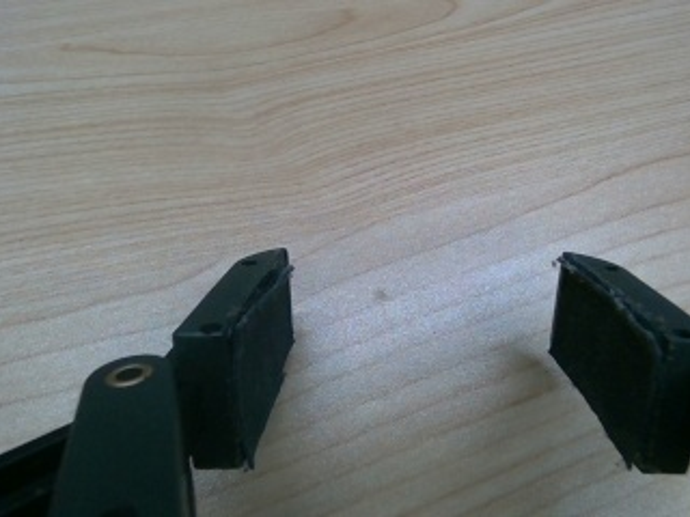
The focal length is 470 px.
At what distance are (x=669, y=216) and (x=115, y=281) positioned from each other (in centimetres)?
15.0

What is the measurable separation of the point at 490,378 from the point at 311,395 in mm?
40

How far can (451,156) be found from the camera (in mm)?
139

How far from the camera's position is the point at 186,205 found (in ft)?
0.418

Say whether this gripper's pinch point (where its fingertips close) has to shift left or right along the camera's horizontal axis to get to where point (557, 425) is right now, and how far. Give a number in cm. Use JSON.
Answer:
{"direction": "right", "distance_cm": 2.8}

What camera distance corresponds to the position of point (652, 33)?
17.6 cm

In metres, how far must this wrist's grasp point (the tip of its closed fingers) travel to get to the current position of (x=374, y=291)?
0.011

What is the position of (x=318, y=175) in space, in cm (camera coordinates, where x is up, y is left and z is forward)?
(2.4, 0.7, 13.4)

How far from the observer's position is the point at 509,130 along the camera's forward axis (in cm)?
14.5

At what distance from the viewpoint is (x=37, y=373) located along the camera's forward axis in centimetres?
10.4

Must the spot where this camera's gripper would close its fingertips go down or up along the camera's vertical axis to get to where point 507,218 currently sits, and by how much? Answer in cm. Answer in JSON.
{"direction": "up", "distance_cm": 1.9}

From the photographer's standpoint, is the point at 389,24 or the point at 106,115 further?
the point at 389,24

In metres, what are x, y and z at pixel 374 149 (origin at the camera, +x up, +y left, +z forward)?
(0.032, -0.009, 0.139)

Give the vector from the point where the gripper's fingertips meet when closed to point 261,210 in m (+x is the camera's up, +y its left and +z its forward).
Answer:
(0.021, 0.040, 0.015)

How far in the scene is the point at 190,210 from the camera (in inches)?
5.00

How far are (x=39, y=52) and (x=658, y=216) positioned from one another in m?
0.199

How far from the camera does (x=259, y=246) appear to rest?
0.121m

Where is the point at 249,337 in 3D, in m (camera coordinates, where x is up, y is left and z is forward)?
(-0.012, 0.014, 0.071)

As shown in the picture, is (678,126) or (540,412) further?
(678,126)

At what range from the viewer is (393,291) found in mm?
115

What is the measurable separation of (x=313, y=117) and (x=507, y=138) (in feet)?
0.200

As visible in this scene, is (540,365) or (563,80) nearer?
(540,365)

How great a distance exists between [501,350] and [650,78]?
126 mm

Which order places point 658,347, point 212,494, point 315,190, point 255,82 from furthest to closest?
point 255,82, point 315,190, point 212,494, point 658,347

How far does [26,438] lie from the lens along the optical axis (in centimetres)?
9.7

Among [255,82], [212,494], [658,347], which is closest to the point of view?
[658,347]

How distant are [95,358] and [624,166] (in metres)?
0.153
